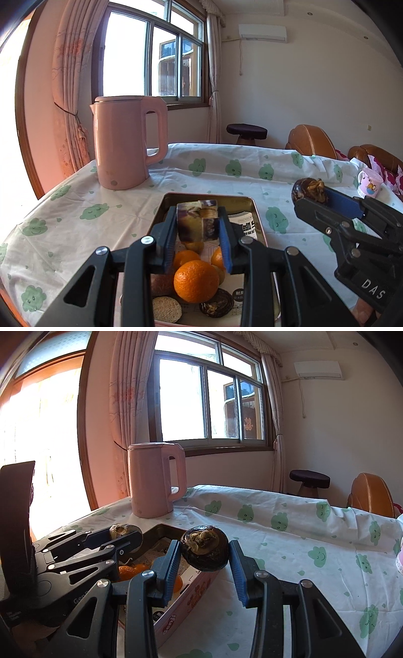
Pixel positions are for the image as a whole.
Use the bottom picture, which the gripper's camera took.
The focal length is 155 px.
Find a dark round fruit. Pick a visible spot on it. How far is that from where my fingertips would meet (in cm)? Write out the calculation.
Where the fingertips would meet: at (204, 546), depth ≈ 12.9 cm
Dark round fruit: at (205, 549), depth ≈ 10.3 cm
Ahead = object depth - fingertip depth = 10.3 - 12.9 = -2.6 cm
Right of the fingertips ≈ 0.1 cm
Down from the fingertips ≈ -0.6 cm
Distance = sqrt(ahead^2 + right^2 + down^2) = sqrt((-2.6)^2 + 0.1^2 + (-0.6)^2) = 2.7 cm
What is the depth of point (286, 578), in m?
0.207
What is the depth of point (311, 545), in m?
0.267
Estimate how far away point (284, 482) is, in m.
2.128
